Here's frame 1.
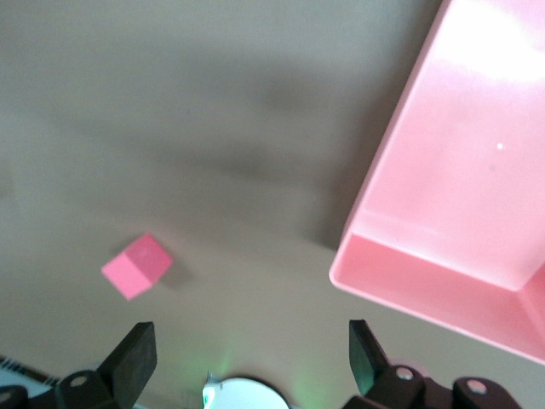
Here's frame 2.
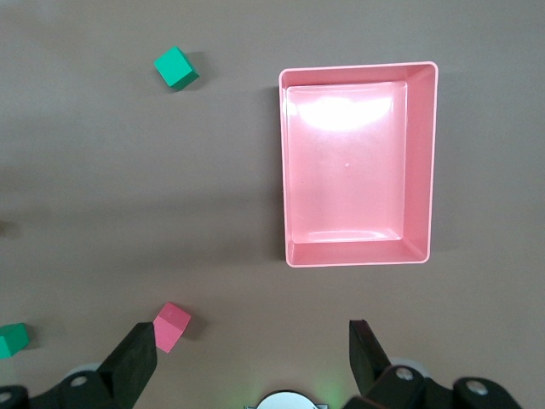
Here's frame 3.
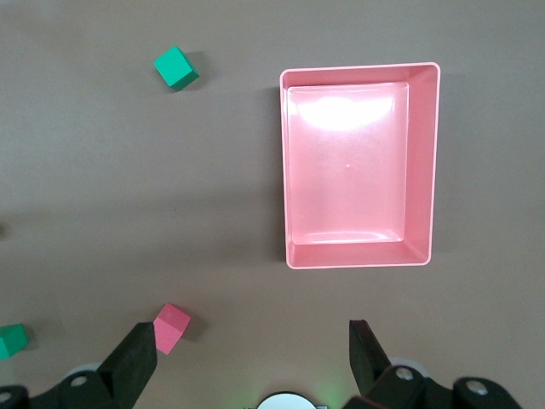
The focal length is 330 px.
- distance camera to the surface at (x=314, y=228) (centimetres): 64.7
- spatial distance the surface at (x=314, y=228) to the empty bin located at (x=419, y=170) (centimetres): 21.7
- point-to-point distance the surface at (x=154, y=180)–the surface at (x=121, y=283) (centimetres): 23.5
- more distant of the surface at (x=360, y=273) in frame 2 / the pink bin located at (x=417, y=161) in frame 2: surface at (x=360, y=273) in frame 2
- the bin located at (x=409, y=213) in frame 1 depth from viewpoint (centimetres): 38.5
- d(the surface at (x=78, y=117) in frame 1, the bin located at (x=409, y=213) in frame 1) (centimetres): 44.4
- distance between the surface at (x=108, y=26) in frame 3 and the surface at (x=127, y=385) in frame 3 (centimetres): 65.0
